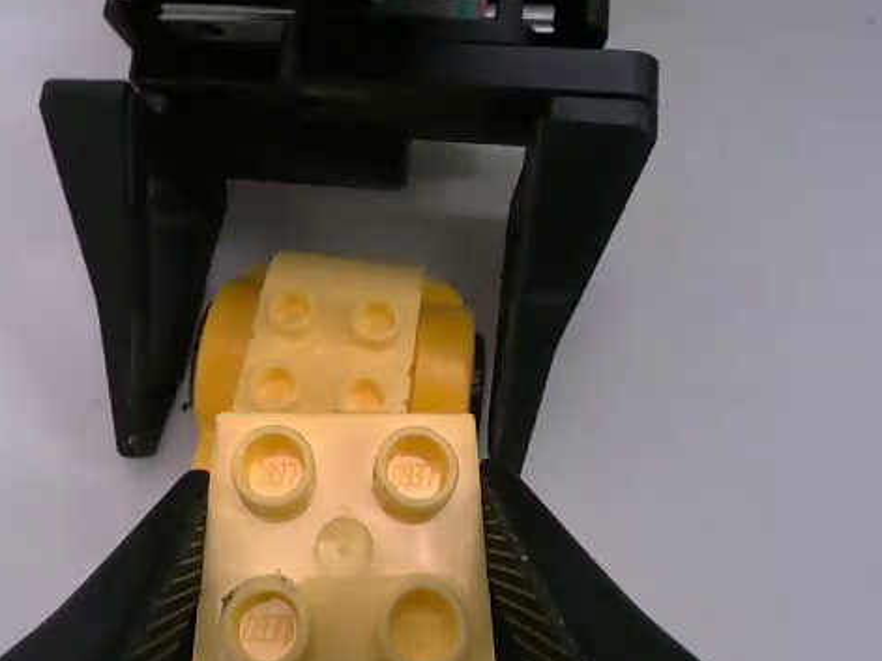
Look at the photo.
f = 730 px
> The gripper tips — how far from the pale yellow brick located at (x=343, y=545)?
0.9 cm
